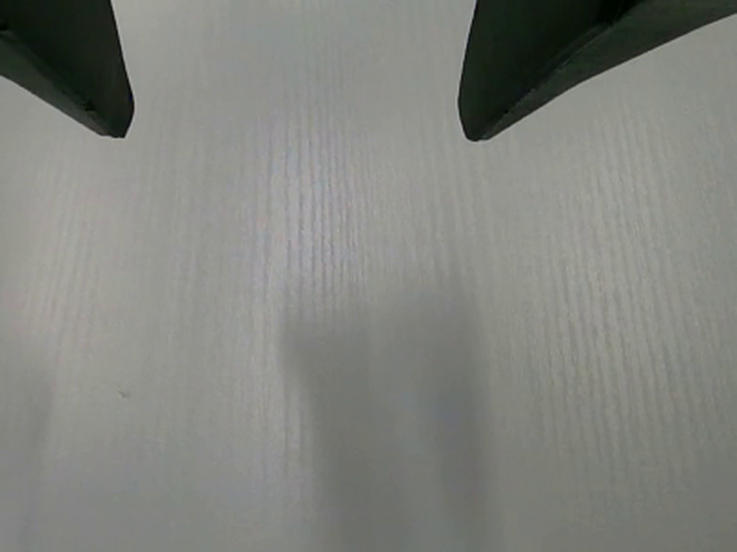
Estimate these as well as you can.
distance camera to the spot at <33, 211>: 24.7 cm
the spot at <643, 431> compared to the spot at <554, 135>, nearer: the spot at <643, 431>
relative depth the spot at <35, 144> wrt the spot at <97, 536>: 4.9 cm
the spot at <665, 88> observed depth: 23.6 cm
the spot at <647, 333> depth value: 21.2 cm
